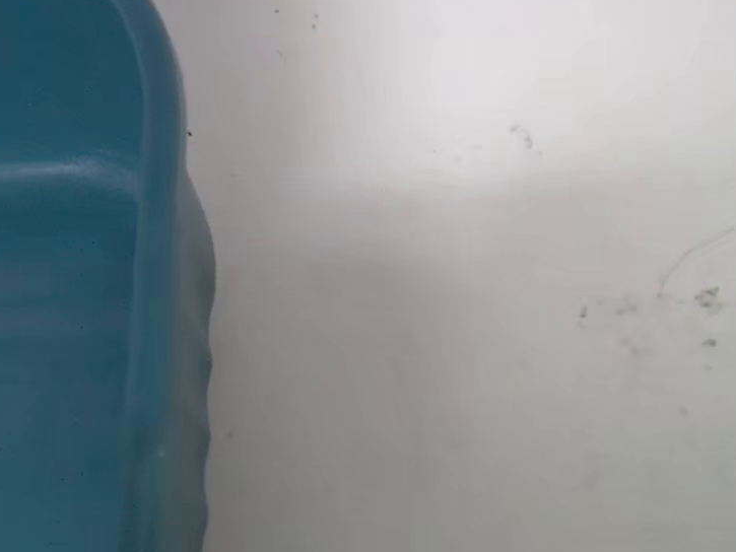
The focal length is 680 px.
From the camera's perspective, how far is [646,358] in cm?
15.1

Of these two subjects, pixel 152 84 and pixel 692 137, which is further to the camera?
pixel 692 137

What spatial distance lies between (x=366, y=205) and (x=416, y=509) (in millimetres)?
69

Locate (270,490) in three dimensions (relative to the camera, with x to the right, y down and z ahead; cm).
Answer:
(-2.2, 4.4, 14.4)

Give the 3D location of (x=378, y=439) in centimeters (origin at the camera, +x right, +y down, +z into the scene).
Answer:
(0.2, 3.4, 14.7)

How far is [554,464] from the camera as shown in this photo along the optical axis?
14.4 cm

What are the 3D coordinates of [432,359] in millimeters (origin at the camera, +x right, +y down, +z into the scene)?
(14, 18, 154)

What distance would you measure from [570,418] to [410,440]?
34 mm

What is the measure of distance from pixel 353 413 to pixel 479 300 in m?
0.037

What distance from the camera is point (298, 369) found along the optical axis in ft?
0.508

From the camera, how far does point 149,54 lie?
0.107 metres

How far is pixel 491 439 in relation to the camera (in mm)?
146

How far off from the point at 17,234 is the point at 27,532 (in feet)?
0.225

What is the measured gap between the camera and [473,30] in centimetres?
18.8

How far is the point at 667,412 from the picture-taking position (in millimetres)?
146

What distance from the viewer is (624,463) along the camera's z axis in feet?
0.469

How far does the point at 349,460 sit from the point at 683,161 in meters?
0.101

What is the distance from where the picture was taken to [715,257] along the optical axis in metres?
0.159
